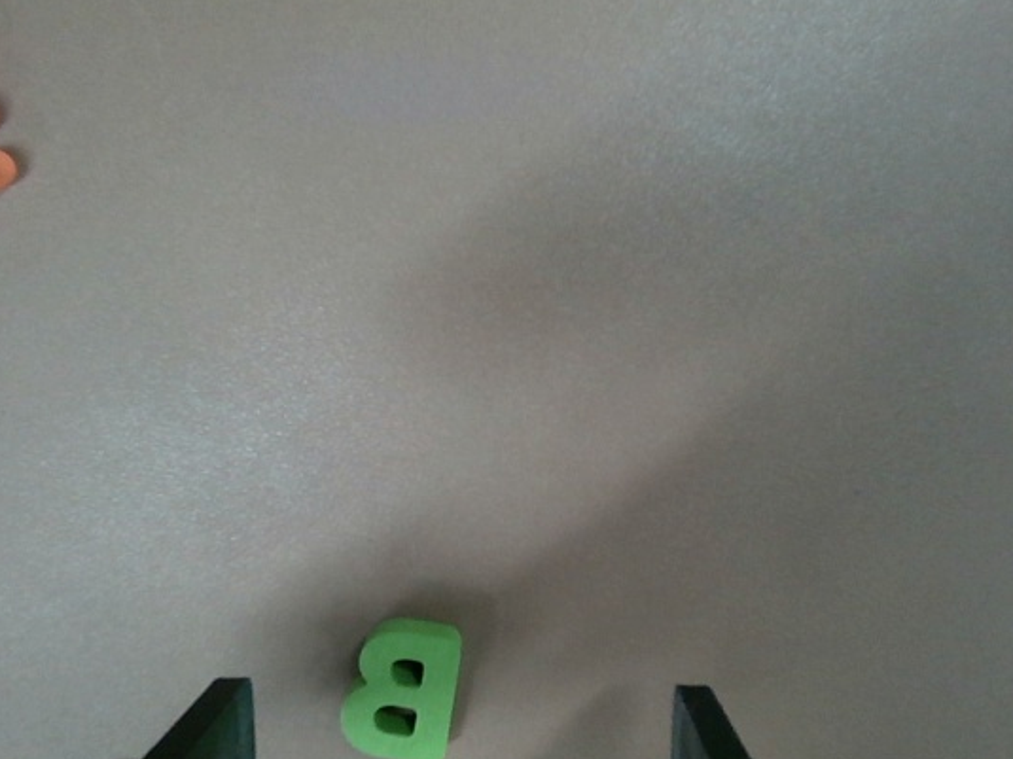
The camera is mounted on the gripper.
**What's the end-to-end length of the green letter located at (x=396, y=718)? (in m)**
0.03

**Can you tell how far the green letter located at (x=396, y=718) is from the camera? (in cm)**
17

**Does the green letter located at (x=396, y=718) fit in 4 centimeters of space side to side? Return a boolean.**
True

